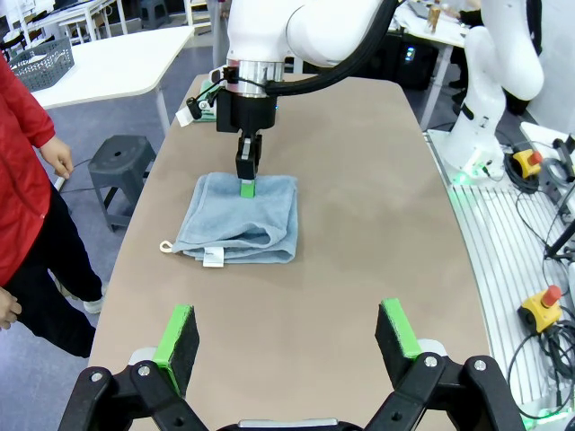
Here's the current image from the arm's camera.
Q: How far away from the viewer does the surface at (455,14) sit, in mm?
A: 1826
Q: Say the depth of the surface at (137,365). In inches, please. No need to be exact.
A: 4
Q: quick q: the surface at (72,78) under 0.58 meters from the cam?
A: No
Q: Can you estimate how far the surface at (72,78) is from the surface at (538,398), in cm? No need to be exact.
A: 167
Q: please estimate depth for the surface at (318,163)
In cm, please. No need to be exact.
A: 64
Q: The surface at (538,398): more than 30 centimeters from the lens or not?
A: Yes
